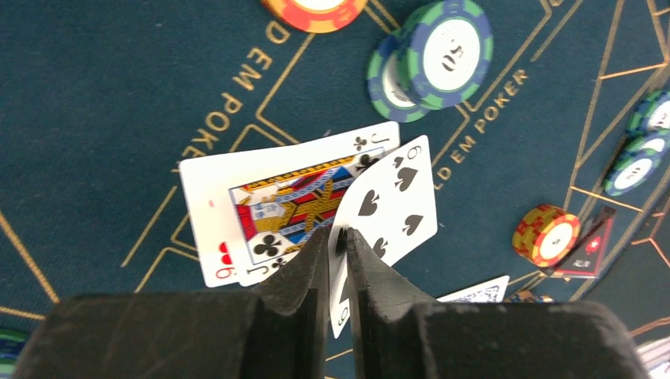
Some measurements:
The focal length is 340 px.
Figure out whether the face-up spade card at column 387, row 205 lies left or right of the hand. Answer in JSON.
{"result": "right"}
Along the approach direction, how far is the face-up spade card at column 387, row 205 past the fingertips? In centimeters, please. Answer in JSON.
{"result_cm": 2.9}
